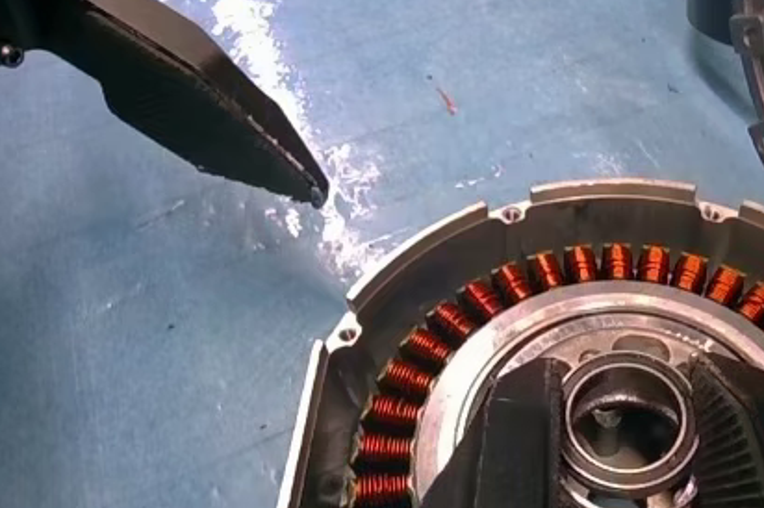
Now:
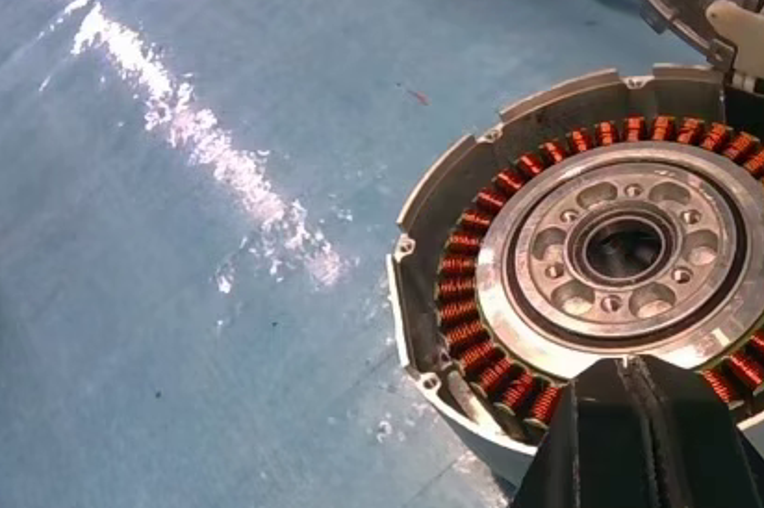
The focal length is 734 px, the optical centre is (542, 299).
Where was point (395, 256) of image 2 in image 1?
[328, 345]
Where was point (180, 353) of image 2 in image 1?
[45, 319]
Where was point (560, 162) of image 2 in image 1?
[585, 283]
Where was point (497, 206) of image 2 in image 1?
[487, 314]
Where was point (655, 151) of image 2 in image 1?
[709, 317]
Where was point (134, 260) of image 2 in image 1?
[41, 174]
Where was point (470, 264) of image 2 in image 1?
[424, 383]
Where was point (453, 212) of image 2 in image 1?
[427, 298]
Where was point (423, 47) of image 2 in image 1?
[472, 42]
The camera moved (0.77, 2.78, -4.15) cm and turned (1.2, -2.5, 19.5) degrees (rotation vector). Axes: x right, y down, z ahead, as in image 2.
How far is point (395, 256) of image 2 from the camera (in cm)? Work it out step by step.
Same point in image 1: (328, 345)
Lens distortion: small
With the camera's turn undone = (328, 345) rotated by (-1.2, 2.5, -19.5) degrees = (391, 422)
Disparity in y = 422 - 256 = 166 px
Pixels from centre = 422 - 299 = 123 px
Depth = (focal length × move down - pixels from centre × move ahead) / disparity = (734 × 2.78 - 123 × (-4.15)) / 166 = (2040.52 - (-510.45)) / 166 = 2550.97 / 166 = 15.4 cm
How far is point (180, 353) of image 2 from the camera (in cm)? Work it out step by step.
Same point in image 1: (45, 319)
Lens distortion: too large to triangulate
Estimated depth ≈ 20.5 cm
